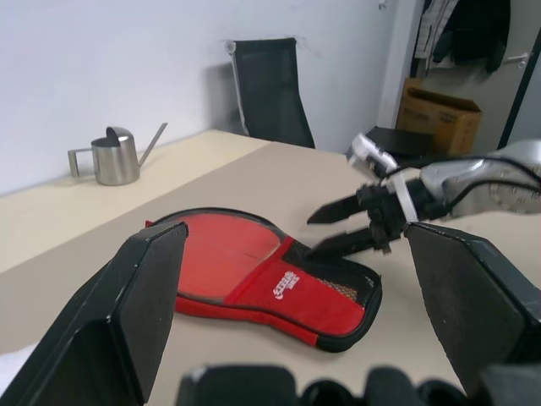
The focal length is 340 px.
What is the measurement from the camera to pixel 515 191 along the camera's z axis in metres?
0.295

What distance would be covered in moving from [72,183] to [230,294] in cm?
42.4

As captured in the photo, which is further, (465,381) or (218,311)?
(218,311)

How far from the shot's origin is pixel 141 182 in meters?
0.596

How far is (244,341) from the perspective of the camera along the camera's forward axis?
0.931 feet

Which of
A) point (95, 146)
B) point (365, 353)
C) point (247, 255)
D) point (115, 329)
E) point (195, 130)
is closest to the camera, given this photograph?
point (115, 329)

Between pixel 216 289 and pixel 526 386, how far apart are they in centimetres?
29.7

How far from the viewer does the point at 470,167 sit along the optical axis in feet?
1.022

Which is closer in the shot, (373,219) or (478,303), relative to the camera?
(478,303)

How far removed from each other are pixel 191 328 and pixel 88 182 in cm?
41.5

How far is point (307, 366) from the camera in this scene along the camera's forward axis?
0.264 metres

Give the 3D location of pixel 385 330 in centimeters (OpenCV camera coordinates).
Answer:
(10.6, 11.6, 30.6)

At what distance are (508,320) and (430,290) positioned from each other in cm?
2.8

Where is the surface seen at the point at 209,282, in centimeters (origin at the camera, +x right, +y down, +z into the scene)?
(-6.2, 7.9, 33.7)

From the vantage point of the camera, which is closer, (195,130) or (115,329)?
(115,329)

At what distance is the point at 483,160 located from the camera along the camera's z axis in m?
0.309

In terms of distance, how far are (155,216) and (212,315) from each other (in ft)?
0.742

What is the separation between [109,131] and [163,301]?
569mm

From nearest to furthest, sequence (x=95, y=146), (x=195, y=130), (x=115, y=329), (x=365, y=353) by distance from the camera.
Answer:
(x=115, y=329) < (x=365, y=353) < (x=95, y=146) < (x=195, y=130)

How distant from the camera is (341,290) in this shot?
333 millimetres

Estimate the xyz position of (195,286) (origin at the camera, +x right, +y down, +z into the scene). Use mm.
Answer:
(-74, 81, 330)

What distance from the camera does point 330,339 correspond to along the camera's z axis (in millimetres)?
278

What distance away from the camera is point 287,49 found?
106.9cm
